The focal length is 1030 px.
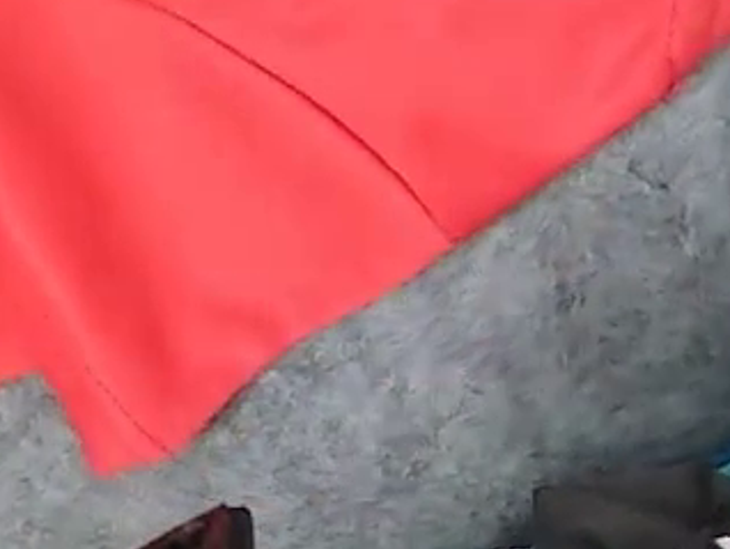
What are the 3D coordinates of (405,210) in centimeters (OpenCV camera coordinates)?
(0.9, -1.5, 23.9)

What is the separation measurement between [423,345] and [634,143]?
67mm

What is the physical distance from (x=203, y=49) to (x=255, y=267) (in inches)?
1.91

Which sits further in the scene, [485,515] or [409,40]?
[485,515]

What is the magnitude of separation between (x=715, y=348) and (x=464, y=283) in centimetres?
6.6

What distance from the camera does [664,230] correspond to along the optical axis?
249 millimetres

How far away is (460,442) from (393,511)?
0.95 inches

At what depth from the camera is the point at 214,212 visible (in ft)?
0.76

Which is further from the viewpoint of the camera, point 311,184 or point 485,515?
point 485,515

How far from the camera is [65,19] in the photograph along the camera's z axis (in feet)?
0.72

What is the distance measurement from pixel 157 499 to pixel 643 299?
0.418 ft

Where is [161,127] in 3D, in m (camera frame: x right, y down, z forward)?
(-0.044, -0.032, 0.227)

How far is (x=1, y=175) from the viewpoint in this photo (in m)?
0.22

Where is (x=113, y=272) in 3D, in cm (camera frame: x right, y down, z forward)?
(-5.6, -0.1, 23.1)

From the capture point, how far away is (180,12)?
22.3 centimetres

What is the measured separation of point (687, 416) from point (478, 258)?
0.07 m

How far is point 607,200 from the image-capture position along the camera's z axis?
0.807 feet

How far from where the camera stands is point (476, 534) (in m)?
0.26

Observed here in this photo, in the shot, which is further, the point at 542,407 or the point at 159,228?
the point at 542,407

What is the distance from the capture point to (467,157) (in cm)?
23.8

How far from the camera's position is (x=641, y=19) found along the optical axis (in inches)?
9.35
